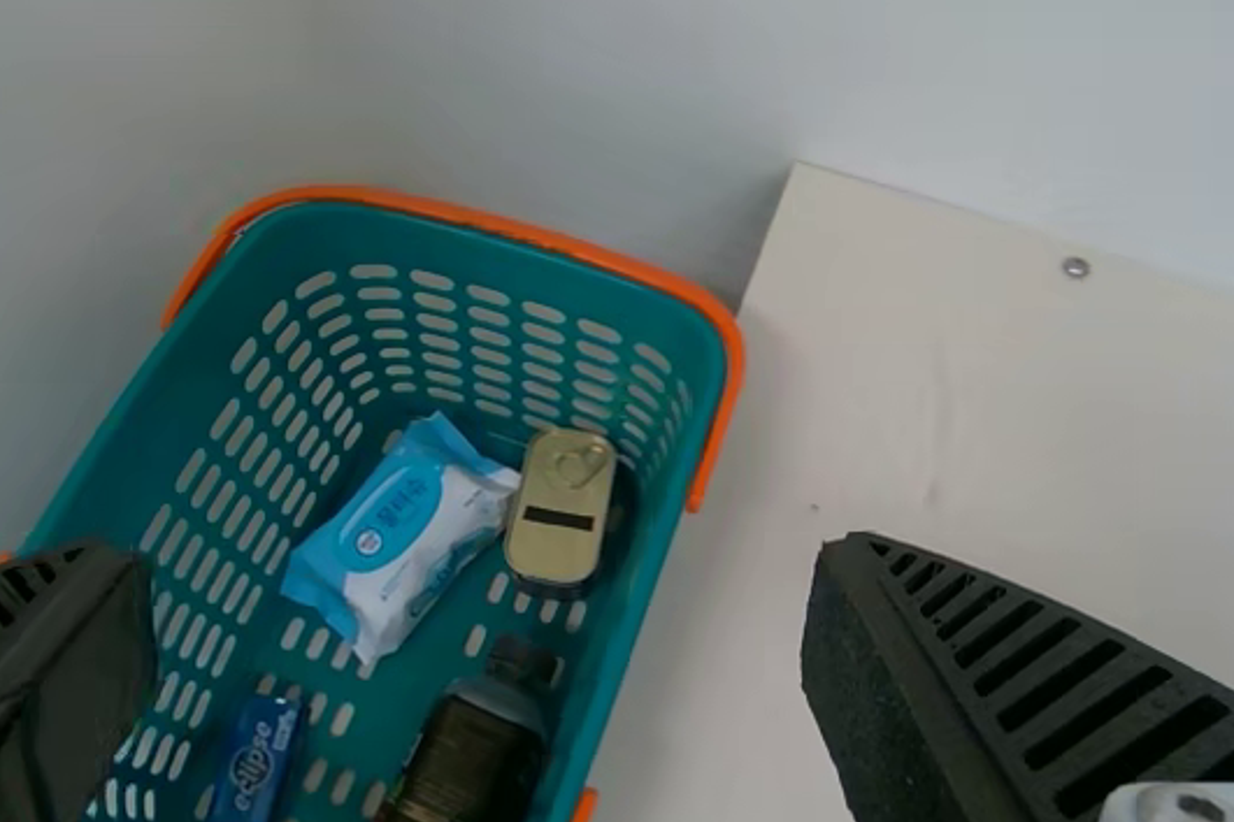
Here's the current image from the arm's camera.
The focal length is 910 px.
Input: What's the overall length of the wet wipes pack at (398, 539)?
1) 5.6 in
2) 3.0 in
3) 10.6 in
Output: 1) 5.6 in
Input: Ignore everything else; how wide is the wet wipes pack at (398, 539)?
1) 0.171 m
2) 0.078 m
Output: 2) 0.078 m
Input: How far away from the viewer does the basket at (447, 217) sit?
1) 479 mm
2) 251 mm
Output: 1) 479 mm
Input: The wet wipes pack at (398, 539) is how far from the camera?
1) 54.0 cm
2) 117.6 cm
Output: 1) 54.0 cm
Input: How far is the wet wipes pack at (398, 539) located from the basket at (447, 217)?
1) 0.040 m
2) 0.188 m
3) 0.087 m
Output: 2) 0.188 m
